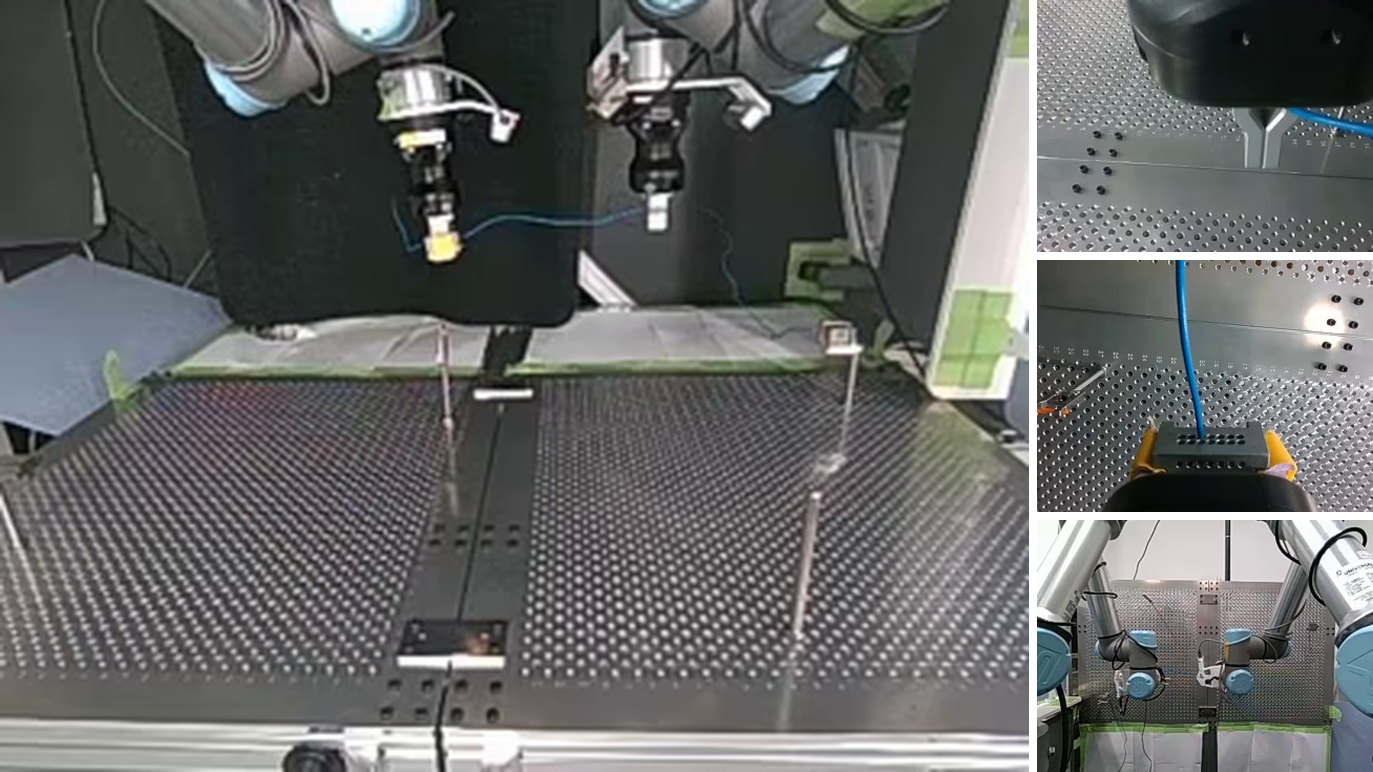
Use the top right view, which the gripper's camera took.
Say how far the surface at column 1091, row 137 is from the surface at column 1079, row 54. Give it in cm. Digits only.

19.0

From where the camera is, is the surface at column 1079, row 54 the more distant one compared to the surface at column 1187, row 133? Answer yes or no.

Yes.

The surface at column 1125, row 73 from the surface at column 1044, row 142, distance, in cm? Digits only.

16.9

